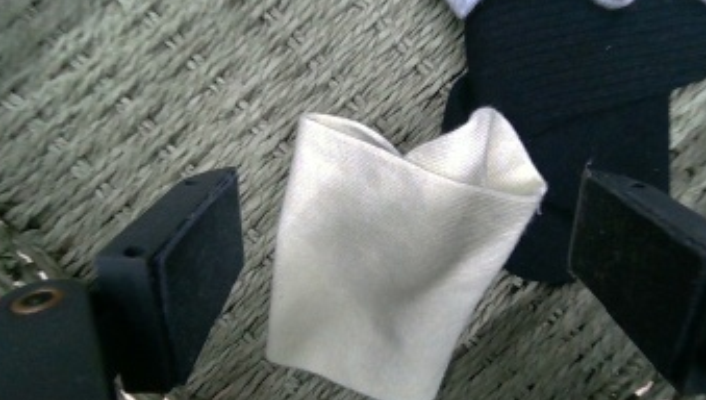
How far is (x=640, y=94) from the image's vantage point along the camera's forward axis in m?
0.138

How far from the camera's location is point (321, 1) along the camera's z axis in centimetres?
15.0

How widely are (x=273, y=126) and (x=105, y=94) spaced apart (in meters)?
0.056

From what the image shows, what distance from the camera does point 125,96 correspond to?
15.2 centimetres

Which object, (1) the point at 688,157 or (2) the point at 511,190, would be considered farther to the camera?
(1) the point at 688,157

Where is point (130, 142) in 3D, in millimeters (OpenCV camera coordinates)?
(-74, -19, 154)

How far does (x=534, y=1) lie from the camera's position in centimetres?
13.4

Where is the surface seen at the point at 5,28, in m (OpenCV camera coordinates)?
(-0.111, -0.055, 0.149)

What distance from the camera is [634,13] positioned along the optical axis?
134 millimetres

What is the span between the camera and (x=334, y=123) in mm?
137

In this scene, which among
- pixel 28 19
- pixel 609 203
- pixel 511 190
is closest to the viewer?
pixel 609 203

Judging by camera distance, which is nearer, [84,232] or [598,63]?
[598,63]

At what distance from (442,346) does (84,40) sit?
151mm

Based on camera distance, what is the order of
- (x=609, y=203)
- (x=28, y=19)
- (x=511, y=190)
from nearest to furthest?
(x=609, y=203)
(x=511, y=190)
(x=28, y=19)

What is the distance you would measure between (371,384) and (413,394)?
1.4 cm

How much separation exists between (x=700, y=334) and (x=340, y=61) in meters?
0.122

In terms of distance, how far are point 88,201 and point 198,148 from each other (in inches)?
1.60

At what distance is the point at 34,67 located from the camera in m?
0.150

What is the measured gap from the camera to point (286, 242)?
0.469 ft

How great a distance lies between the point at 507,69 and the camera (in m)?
0.138

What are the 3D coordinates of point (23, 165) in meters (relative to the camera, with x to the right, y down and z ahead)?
(-0.108, -0.011, 0.154)

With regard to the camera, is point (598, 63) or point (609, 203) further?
point (598, 63)

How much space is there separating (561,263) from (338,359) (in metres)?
0.081
